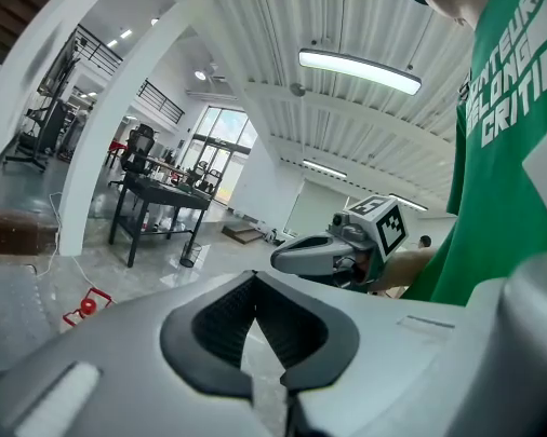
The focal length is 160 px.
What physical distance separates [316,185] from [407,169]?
2335 mm

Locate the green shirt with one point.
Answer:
(515,82)

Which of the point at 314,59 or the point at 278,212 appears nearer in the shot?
the point at 314,59

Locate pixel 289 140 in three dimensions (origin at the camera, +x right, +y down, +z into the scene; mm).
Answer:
(427, -1952, 3848)

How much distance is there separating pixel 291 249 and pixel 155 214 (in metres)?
1.869

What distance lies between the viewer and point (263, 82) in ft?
6.660

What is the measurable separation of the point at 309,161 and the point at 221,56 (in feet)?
10.318

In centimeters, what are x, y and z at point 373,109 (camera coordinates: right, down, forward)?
(140.7, -141.9, 177.3)

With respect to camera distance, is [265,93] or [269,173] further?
[269,173]

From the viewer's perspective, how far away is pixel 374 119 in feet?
5.971

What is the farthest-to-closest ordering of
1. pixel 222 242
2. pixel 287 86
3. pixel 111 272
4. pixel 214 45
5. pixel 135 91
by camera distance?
pixel 222 242 → pixel 287 86 → pixel 214 45 → pixel 111 272 → pixel 135 91

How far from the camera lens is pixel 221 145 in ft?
15.010

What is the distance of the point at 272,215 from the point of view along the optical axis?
484.2 cm

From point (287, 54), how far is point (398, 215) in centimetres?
226.4

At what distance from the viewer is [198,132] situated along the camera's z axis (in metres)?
4.638

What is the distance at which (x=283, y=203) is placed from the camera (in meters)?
4.744

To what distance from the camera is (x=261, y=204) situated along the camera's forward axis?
4.843 metres

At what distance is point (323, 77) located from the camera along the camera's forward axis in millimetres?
1569
